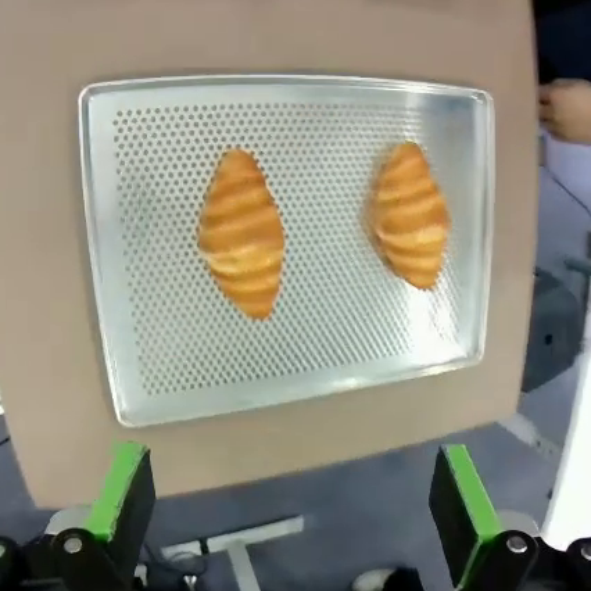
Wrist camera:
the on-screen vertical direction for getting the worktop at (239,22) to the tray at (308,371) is down
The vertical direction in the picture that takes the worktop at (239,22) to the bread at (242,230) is down.
